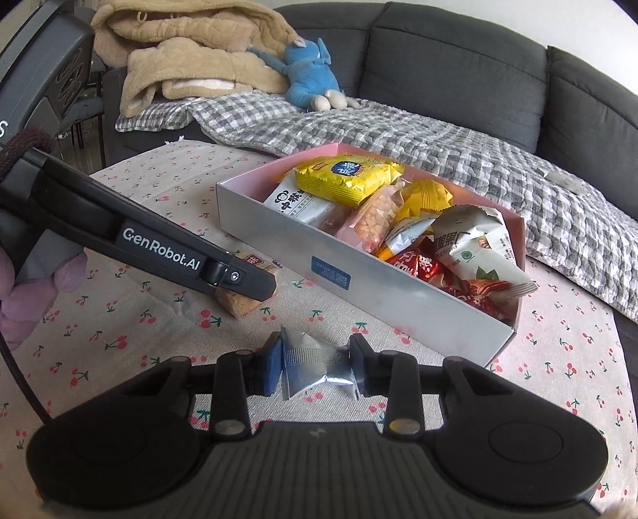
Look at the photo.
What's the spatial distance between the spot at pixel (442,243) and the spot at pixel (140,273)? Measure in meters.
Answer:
I get 0.234 m.
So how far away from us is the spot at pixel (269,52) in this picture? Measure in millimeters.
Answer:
That's 792 mm.
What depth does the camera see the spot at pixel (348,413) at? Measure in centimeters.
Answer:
Roughly 14.4 cm.
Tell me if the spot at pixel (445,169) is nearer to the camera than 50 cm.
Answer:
yes
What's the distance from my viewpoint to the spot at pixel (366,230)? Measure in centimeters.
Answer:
20.0 cm from the camera.
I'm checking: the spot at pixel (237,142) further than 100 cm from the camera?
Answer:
no
